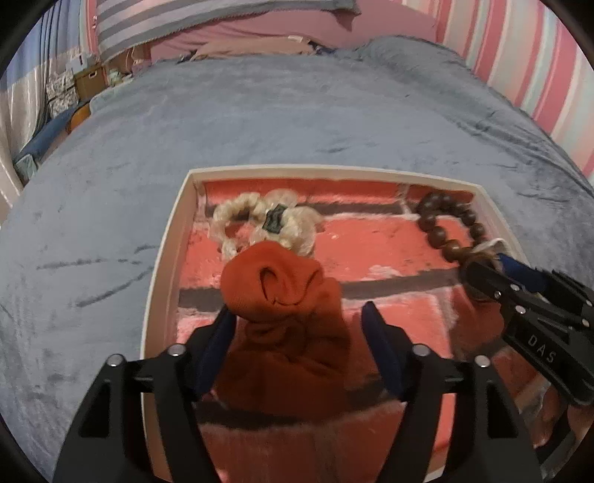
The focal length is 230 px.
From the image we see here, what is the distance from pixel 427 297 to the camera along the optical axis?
0.160 m

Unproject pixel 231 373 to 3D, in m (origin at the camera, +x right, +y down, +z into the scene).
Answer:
(-0.034, 0.065, 0.099)

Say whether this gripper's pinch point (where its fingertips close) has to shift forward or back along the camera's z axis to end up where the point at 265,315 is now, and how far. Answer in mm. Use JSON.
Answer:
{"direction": "back", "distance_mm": 29}

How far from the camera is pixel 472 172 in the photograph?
11.78 inches

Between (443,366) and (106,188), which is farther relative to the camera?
(106,188)

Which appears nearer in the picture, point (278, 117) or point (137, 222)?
point (137, 222)

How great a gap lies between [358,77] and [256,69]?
334 millimetres

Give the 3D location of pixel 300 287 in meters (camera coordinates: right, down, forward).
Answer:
(0.001, 0.021, 0.109)

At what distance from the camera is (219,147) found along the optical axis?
265 millimetres

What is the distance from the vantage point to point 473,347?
0.133 m

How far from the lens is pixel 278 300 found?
0.105m

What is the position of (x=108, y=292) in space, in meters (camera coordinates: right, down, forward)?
(-0.157, 0.041, 0.139)

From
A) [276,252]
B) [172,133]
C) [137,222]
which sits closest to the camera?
[276,252]

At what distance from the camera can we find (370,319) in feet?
0.344

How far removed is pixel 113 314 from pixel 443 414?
257 mm

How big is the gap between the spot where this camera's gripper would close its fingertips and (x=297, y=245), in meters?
0.042

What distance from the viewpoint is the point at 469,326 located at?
0.145 metres

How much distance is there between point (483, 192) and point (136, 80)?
1242 mm

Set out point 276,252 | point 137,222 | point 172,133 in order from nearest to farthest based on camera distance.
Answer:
point 276,252 → point 137,222 → point 172,133

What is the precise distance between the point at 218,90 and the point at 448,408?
25.71 inches

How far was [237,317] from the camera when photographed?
0.112 m

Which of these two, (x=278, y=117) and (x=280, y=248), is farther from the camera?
(x=278, y=117)

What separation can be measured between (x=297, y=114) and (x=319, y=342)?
13.76 inches

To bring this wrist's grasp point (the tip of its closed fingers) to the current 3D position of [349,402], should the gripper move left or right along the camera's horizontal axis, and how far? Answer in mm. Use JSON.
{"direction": "right", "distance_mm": 32}

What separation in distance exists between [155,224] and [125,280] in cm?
6.1

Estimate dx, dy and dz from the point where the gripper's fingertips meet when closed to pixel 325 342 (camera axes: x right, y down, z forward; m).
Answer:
(0.014, 0.015, -0.022)

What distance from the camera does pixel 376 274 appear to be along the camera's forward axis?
17.0 centimetres
